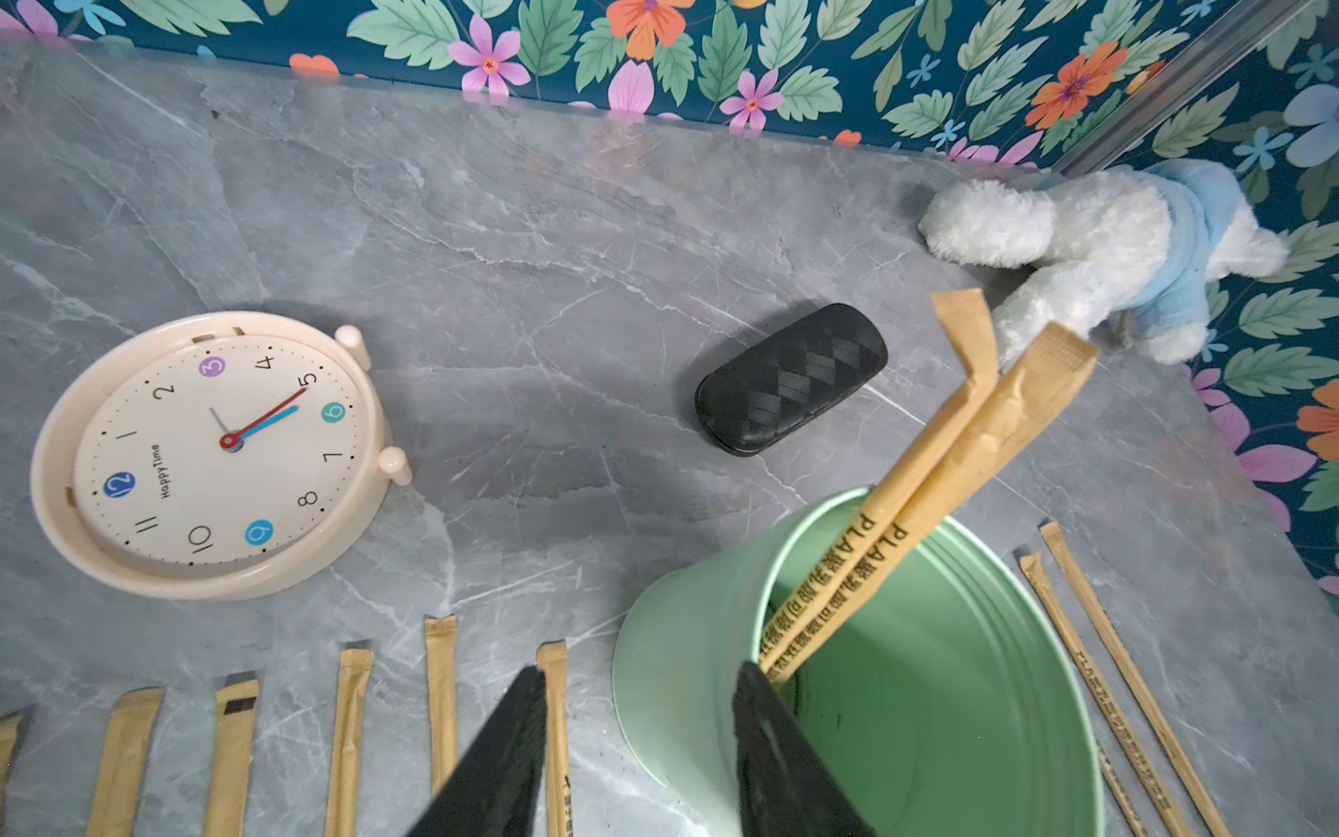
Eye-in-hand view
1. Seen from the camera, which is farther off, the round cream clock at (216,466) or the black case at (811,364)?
black case
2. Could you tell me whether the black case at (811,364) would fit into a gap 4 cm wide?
no
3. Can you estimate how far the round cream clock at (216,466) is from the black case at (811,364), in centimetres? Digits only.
32.2
